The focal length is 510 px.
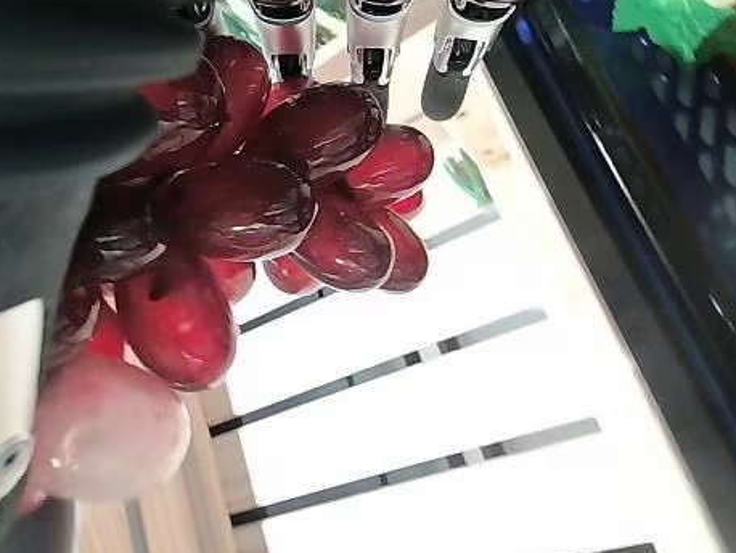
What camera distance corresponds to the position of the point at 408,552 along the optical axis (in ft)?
1.22

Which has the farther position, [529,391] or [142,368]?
[529,391]

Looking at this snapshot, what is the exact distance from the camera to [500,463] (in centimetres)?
35.0

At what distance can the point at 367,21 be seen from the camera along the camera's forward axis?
0.14 meters

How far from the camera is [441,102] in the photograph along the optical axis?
0.513ft

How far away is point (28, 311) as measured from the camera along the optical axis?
2.35 inches

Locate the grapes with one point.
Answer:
[249,198]

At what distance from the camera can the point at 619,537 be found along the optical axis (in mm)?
319

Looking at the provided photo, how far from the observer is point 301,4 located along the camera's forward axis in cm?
12.3

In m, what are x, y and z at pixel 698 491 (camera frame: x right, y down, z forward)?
(0.122, 0.079, 0.198)

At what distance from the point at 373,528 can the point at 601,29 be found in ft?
1.20

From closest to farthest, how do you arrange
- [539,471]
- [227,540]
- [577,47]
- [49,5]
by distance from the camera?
[49,5]
[577,47]
[539,471]
[227,540]

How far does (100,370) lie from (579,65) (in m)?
0.28

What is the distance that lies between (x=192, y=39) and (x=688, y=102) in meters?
0.33

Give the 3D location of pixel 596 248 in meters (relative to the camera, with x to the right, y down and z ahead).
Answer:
(0.097, -0.012, 0.221)

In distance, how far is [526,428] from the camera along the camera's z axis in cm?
34.6

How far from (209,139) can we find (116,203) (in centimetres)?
2.2

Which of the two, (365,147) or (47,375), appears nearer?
(47,375)
